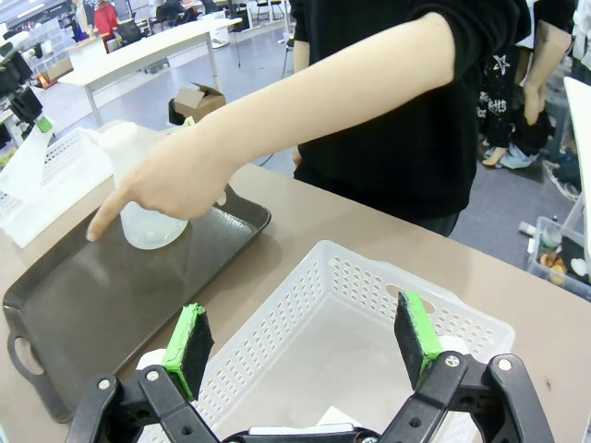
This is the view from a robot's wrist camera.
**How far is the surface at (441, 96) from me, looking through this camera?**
The surface at (441, 96) is at a depth of 398 millimeters.

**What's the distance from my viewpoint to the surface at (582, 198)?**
From the viewpoint of this photo, the surface at (582, 198) is 1109 millimeters away.

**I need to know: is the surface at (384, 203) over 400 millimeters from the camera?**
yes

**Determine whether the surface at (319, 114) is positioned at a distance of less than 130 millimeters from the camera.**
no

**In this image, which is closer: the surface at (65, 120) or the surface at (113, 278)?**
Looking at the surface at (65, 120) and the surface at (113, 278), the camera sits closer to the surface at (113, 278).

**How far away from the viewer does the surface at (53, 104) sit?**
The distance between the lens and the surface at (53, 104) is 3906 millimeters.

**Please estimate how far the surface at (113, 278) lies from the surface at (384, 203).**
The surface at (113, 278) and the surface at (384, 203) are 447 millimeters apart.

